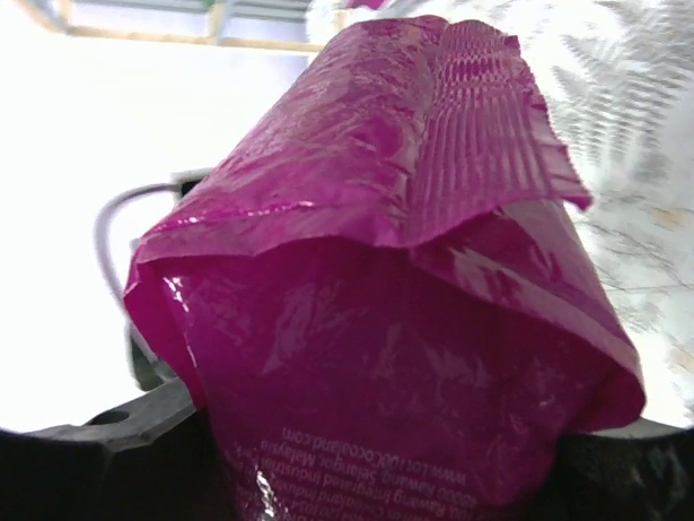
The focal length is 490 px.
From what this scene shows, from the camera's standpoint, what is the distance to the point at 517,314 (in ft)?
0.212

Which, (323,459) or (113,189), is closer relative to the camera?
(323,459)

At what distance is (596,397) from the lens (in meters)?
0.067

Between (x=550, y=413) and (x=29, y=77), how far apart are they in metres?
0.960

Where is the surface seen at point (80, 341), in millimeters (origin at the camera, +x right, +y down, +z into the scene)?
(-437, 134, 816)

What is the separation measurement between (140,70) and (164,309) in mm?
905

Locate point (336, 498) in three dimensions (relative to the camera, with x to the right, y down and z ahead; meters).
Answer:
(-0.001, 0.035, 0.071)

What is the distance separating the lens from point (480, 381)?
6.7 centimetres

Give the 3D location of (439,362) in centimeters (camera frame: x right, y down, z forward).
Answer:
(1.3, 1.4, 6.7)

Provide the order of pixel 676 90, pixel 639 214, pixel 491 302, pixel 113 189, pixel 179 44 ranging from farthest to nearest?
pixel 113 189
pixel 179 44
pixel 639 214
pixel 676 90
pixel 491 302

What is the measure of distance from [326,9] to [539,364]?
2.780ft

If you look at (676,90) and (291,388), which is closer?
(291,388)

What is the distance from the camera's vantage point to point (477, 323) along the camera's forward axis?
66 millimetres

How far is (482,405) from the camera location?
67mm

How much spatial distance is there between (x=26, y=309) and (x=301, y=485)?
34.64 inches

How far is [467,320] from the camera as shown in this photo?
66mm

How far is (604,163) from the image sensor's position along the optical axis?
0.290 m

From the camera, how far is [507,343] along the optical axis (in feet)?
0.215

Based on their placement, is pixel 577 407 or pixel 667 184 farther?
pixel 667 184

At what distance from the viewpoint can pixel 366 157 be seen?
7.7 centimetres

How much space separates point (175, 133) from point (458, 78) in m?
0.840

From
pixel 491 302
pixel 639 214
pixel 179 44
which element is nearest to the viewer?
pixel 491 302
